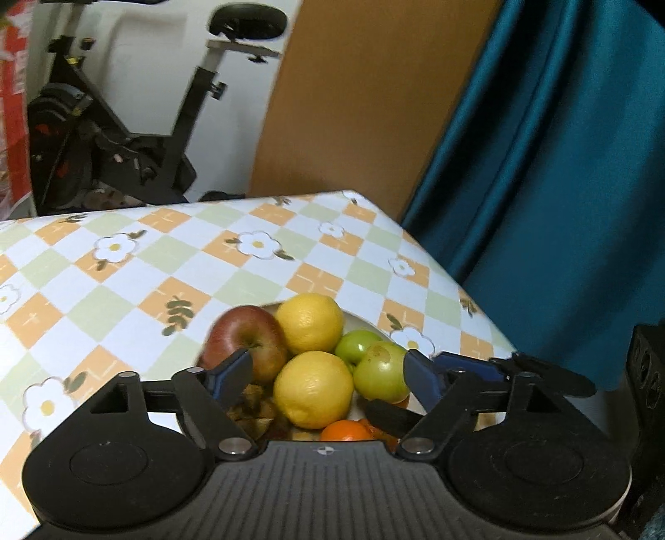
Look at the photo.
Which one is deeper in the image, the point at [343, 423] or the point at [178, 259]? The point at [178, 259]
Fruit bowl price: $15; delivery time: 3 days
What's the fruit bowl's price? It's $15.
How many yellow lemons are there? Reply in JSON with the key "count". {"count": 2}
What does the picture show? A black gripper is positioned in front of a bowl of fruit on a patterned table, with an exercise bike and a teal curtain in the background.
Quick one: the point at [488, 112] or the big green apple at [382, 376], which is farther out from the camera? The point at [488, 112]
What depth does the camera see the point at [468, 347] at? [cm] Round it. Approx. 36 cm
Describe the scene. A bowl of mixed fruit sits on a table with a checkered, flower-patterned covering, and a black gripper reaches in from the bottom of the view. Behind the table there is an exercise bike against a pale wall and a brown panel. A teal curtain hangs on the right.
